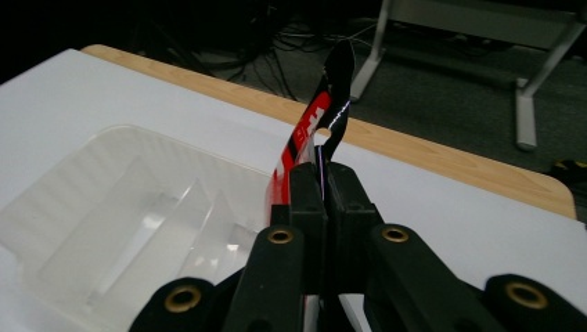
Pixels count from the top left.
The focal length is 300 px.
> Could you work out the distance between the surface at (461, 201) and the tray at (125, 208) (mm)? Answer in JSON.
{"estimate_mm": 355}
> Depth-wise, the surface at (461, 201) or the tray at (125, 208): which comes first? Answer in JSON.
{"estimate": "tray at (125, 208)"}
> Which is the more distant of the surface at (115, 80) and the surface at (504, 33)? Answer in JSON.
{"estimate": "surface at (504, 33)"}
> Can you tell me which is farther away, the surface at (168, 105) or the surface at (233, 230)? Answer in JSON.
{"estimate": "surface at (168, 105)"}
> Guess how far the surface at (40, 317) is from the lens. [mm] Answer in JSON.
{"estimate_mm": 257}
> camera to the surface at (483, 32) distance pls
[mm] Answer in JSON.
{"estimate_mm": 1405}
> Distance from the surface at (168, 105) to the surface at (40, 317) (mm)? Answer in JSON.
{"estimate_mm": 278}
